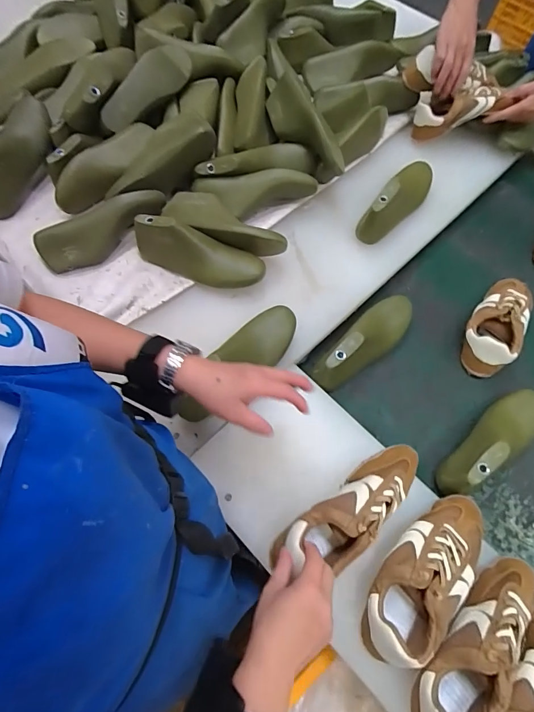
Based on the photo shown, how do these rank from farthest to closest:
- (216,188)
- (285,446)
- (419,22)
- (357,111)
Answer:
(419,22), (357,111), (216,188), (285,446)

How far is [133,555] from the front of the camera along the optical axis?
0.686 ft

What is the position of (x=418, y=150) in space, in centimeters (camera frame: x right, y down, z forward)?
(33.6, -45.7, 83.9)

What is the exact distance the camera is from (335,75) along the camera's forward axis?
37.50 inches

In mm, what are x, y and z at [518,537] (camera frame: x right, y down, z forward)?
(383, 277, 577)

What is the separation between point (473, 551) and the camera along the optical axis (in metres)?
0.495

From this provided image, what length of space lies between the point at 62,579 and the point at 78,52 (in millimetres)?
1034

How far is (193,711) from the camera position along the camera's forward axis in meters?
0.347

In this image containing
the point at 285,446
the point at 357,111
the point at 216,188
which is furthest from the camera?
the point at 357,111

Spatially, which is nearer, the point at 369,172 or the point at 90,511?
the point at 90,511

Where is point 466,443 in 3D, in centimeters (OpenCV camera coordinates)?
(31.1, 13.7, 59.1)

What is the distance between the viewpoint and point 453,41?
75.7 cm

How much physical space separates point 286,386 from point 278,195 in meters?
0.477

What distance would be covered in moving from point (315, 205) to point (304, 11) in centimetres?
56.3

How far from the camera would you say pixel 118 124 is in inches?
30.13

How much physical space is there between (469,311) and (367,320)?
248 mm

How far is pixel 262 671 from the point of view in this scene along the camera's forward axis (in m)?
0.320

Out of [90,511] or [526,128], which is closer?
[90,511]

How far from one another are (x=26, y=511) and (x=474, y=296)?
0.818 metres

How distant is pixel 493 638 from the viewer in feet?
1.388

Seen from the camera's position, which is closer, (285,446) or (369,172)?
(285,446)

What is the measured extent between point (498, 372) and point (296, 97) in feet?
2.062

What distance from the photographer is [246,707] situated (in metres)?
0.303
